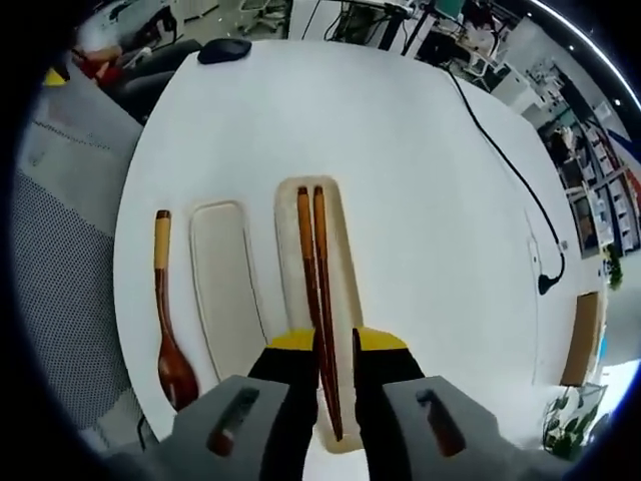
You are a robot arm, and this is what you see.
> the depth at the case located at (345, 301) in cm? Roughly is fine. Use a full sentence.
The picture puts the case located at (345, 301) at a depth of 16 centimeters.
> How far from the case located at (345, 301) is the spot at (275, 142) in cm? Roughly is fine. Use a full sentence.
The distance of the spot at (275, 142) from the case located at (345, 301) is about 16 centimeters.
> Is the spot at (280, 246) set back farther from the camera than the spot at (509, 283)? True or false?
false
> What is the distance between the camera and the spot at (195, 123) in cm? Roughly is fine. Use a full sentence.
The range from the camera to the spot at (195, 123) is 19 centimeters.
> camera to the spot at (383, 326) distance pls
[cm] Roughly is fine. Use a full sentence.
The picture puts the spot at (383, 326) at a depth of 17 centimeters.
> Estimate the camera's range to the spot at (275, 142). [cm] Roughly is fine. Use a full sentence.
The picture puts the spot at (275, 142) at a depth of 20 centimeters.
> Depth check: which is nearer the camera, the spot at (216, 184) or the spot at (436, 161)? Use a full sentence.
Of the spot at (216, 184) and the spot at (436, 161), the shallower in depth is the spot at (216, 184).
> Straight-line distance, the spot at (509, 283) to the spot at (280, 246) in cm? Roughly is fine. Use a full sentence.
The real-world distance between the spot at (509, 283) and the spot at (280, 246) is approximately 30 centimeters.
